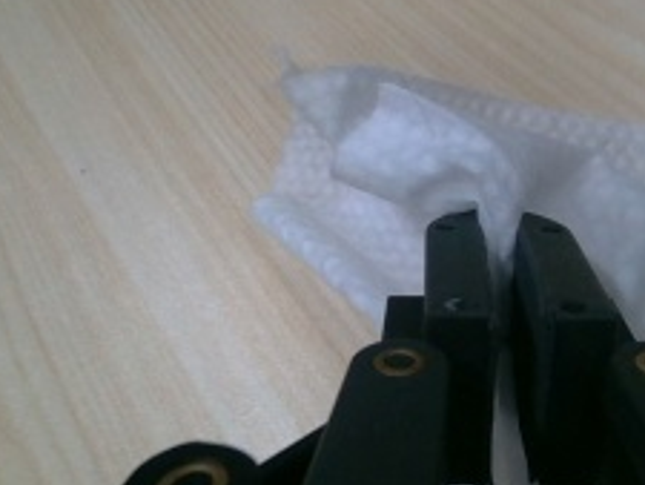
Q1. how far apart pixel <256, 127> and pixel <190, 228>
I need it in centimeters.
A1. ~2.8 cm

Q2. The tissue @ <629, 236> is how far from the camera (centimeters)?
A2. ~9.9 cm

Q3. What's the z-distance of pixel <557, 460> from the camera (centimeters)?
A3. ~7.4 cm

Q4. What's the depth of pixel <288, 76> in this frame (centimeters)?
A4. ~15.4 cm

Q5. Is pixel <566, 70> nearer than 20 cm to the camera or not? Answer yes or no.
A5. yes

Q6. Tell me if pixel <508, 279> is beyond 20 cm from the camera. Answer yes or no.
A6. no

